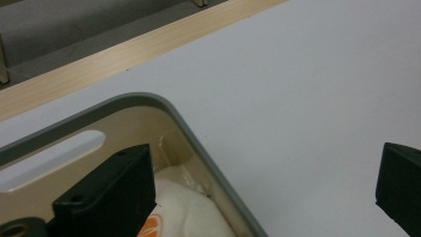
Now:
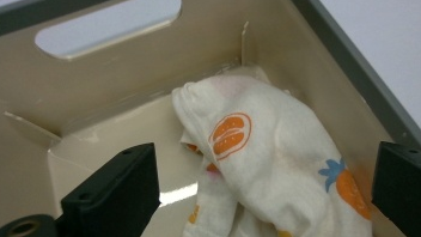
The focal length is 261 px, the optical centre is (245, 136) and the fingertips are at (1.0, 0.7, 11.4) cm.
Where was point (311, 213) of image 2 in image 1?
out of view
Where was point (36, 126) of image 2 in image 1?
out of view
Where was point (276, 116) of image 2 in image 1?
[185, 212]
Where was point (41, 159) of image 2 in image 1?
out of view
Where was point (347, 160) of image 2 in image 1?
out of view
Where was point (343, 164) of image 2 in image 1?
out of view
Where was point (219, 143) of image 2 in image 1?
out of view
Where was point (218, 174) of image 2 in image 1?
out of view
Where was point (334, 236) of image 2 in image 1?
out of view
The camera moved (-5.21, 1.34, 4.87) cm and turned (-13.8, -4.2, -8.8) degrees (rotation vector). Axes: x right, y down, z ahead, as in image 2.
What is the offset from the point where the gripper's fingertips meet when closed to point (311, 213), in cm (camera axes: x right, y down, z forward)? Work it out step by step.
In image 1: out of view, so can't triangulate
Estimated depth ~ 12.8 cm
Right of the camera = (x - centre x) * depth / focal length = (311 - 245) * 12.8 / 261 = 3.2 cm
Down from the camera = (y - centre y) * depth / focal length = (213 - 136) * 12.8 / 261 = 3.8 cm
From the fingertips = (right, down, depth) - fingertips = (3.2, 3.8, 12.8) - (1.0, 0.7, 11.4) = (2.2, 3.1, 1.4) cm
Would the fingertips close on that exact spot? no
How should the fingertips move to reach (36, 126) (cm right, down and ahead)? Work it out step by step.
In image 1: out of view, so can't triangulate
Estimated depth ~ 17.2 cm
Right of the camera ~ -14.0 cm
Down from the camera ~ -0.7 cm
From the fingertips = (right, down, depth) - fingertips = (-14.0, -0.7, 17.2) - (1.0, 0.7, 11.4) = (-15.0, -1.4, 5.8) cm
Would the fingertips close on that exact spot? no
